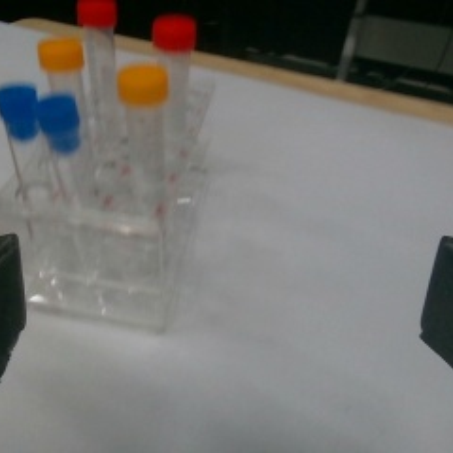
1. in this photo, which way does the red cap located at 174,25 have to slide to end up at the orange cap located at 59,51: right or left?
left
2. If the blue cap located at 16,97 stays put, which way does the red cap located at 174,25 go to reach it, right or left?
left
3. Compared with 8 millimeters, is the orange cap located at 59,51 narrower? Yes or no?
no
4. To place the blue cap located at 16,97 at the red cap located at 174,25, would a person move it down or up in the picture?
up
